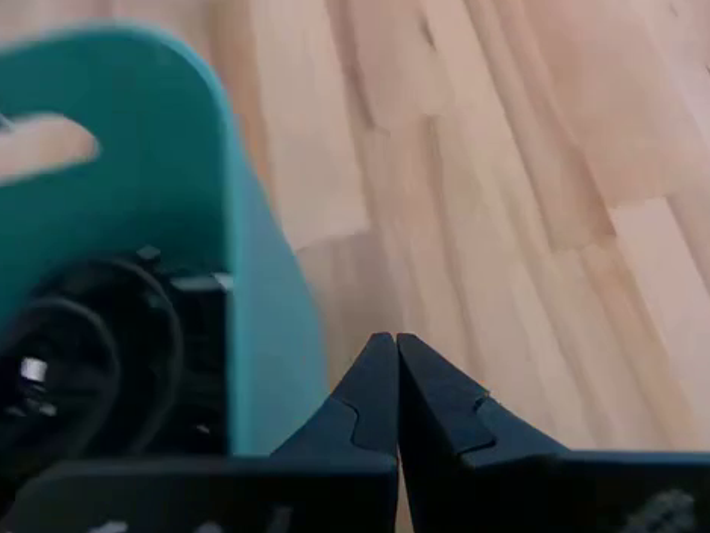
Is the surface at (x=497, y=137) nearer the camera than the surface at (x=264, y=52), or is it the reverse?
The surface at (x=497, y=137)

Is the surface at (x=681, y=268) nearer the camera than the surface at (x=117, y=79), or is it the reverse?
The surface at (x=117, y=79)

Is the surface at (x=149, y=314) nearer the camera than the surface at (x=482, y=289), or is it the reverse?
The surface at (x=149, y=314)

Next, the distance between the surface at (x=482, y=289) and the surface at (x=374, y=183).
7.0 cm

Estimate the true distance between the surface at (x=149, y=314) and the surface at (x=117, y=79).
7.5 cm

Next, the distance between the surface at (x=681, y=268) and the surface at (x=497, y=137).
9.3 cm

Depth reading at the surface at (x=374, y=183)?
22.9 cm

